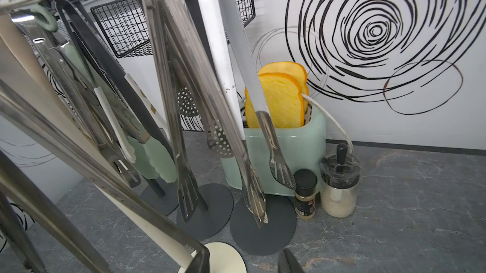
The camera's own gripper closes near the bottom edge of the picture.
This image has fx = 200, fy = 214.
What is the depth value of the small jar near (x=306, y=178)? Measure in inches. Roughly is fine.

about 13 in

Determine the left-right offset of the small jar near (x=306, y=178) from the fingertips. Measure in inches. Roughly is fine.

4 in to the right

